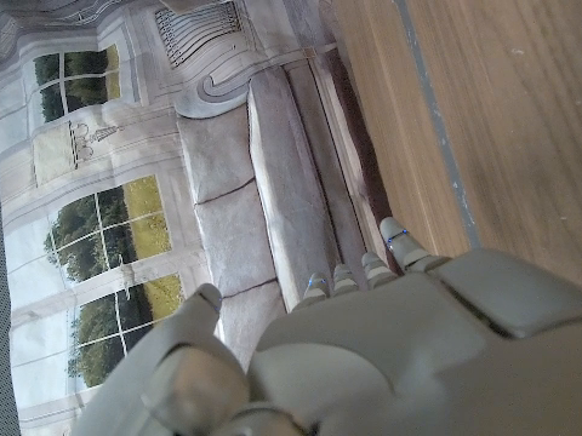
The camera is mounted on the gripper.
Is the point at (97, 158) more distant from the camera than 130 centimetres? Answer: nope
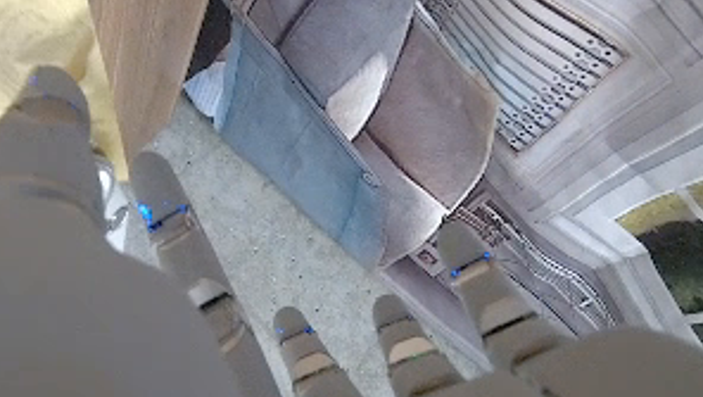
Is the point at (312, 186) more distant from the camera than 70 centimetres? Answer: yep
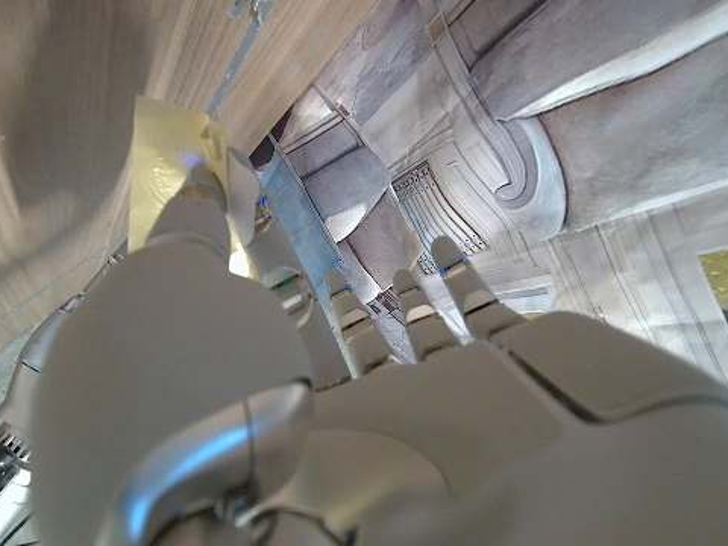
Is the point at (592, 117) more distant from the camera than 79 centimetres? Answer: nope
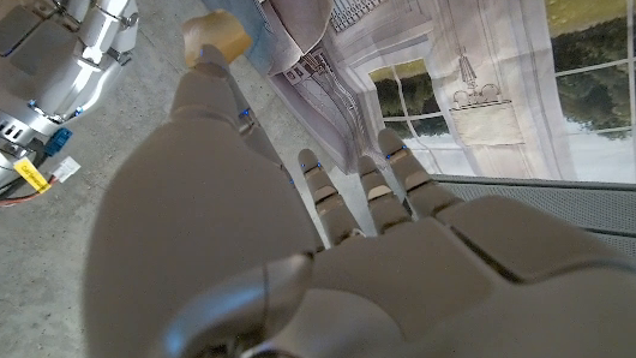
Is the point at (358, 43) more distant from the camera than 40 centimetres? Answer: yep
